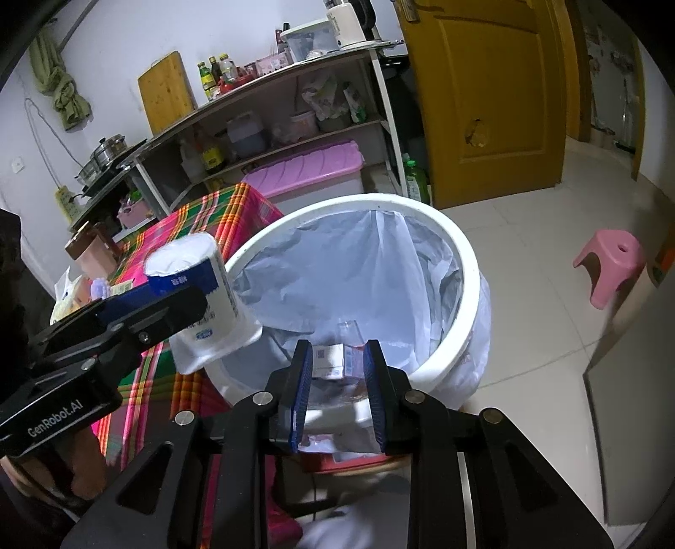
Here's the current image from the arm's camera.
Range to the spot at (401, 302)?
Approximately 0.306 m.

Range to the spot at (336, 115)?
Approximately 0.952 m.

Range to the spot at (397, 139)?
Approximately 0.790 m.

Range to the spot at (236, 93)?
Approximately 0.668 m.

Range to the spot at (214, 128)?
Approximately 1.027 m.

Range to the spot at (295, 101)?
Approximately 1.038 m.

